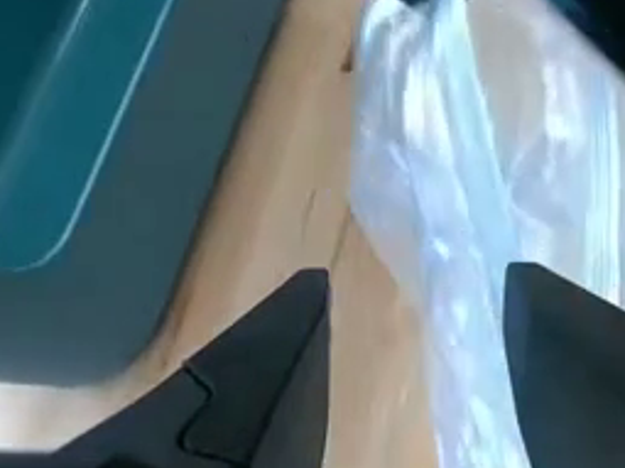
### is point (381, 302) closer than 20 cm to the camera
No.

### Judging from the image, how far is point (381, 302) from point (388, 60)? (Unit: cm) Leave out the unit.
15.5

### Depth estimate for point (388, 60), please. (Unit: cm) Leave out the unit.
15.0

